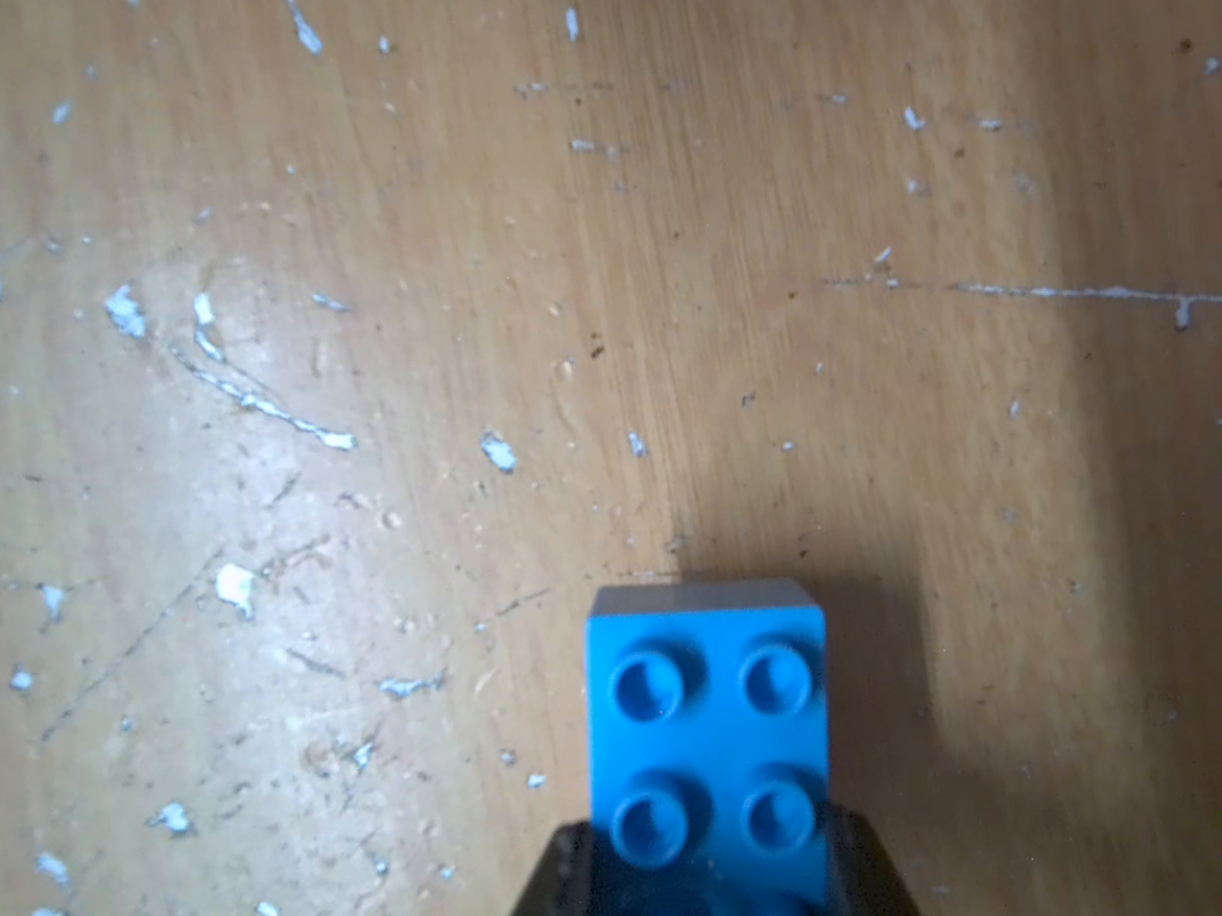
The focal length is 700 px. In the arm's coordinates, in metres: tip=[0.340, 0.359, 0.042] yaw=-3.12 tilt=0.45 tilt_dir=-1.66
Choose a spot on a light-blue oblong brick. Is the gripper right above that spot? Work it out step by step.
Light-blue oblong brick: at (708, 709)
Going straight down, the gripper lands at: (690, 862)
Offset right in the image ≈ 0.001 m
Offset up in the image ≈ 0.023 m
Image right, in the arm's axes = (cos(yaw), sin(yaw)) = (cos(-3.12), sin(-3.12)) = (-1.000, -0.022)
Image up, in the arm's axes = (-sin(yaw), cos(yaw)) = (0.022, -1.000)
Move = offset right × image right + offset up × image up = 0.001 × (-1.000, -0.022) + 0.023 × (0.022, -1.000) = (0.000, -0.023) m
Goal = tip + move = (0.340, 0.359) + (0.000, -0.023) = (0.340, 0.336) m
Distance to move = √(0.000² + (-0.023)²) = 0.023 m
Lined up (within 0.02 m)? 0.023 ≥ 0.02, so no
